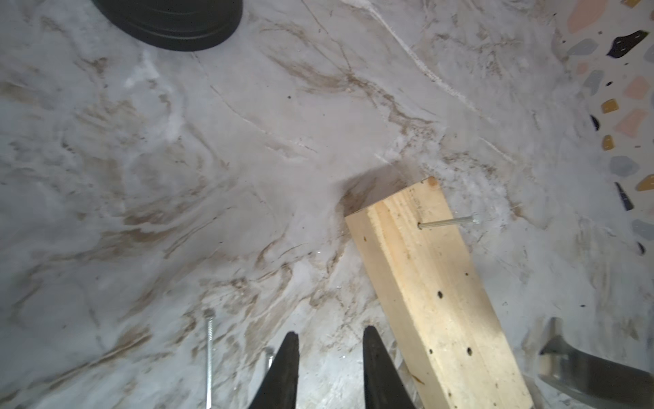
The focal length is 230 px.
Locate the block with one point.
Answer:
[435, 293]

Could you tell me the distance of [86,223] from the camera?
14.6 centimetres

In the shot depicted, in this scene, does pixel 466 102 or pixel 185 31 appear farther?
pixel 466 102

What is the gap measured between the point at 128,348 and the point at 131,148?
0.403 ft

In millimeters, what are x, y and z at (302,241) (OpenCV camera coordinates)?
(-17, 22, 190)

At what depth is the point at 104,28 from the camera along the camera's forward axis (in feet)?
0.550

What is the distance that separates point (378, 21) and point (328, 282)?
0.901ft

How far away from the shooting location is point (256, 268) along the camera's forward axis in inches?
6.88

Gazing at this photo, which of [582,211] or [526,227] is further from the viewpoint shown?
[582,211]

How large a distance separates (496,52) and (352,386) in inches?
17.25

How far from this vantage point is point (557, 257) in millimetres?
297

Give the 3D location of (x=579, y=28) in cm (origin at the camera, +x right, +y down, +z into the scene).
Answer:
(48.3, -32.6, 43.4)

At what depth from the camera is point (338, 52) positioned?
0.772 ft

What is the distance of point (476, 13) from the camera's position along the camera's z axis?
331mm

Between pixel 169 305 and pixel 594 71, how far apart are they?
0.735 metres

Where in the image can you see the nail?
(446, 223)

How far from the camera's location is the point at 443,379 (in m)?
0.167

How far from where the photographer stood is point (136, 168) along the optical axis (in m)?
0.160

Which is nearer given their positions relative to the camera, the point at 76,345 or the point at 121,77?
the point at 76,345
